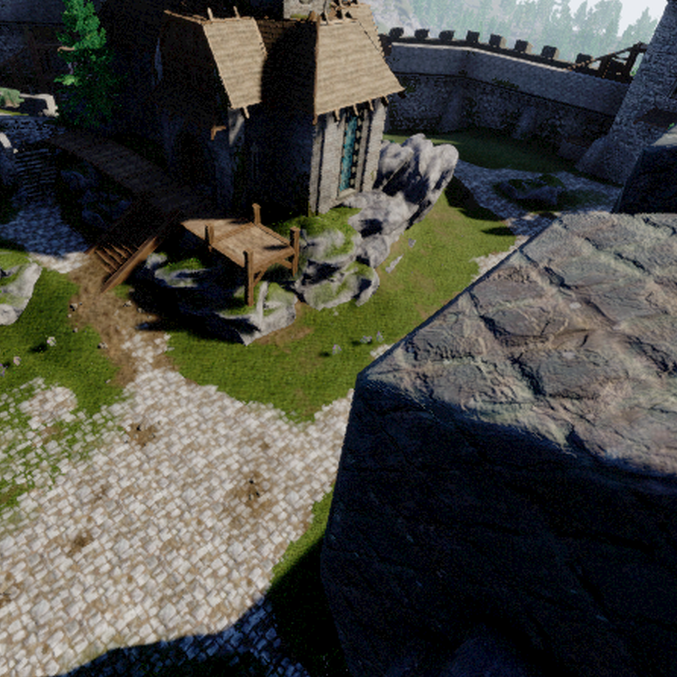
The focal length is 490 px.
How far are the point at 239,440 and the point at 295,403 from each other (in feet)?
10.3

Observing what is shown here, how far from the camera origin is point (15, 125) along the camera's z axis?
3273cm

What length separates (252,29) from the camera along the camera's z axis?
2228 centimetres

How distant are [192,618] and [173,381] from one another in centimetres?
992

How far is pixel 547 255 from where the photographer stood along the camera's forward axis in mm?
1689

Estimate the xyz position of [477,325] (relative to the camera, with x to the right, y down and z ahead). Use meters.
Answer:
(0.38, -0.04, 1.37)

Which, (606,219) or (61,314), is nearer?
(606,219)

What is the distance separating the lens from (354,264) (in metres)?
27.1

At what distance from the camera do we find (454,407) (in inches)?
43.3

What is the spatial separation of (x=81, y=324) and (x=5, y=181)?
1433cm

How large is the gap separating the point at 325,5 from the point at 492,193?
2103 centimetres

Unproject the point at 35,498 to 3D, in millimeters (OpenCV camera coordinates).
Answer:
(-11228, 5900, 17640)

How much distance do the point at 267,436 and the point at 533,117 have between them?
45530 mm

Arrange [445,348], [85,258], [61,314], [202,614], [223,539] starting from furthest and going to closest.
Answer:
[85,258]
[61,314]
[223,539]
[202,614]
[445,348]

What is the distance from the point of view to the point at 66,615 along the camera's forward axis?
1522 cm

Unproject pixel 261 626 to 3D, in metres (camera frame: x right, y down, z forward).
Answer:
(-2.49, 9.08, 16.00)

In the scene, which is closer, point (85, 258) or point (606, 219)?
point (606, 219)

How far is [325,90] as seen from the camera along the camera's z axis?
2233 centimetres

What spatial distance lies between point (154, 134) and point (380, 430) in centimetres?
3712

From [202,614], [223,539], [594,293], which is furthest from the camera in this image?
[223,539]

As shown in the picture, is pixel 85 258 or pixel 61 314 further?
pixel 85 258

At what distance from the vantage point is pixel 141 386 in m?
21.9

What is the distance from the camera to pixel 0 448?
1886 centimetres
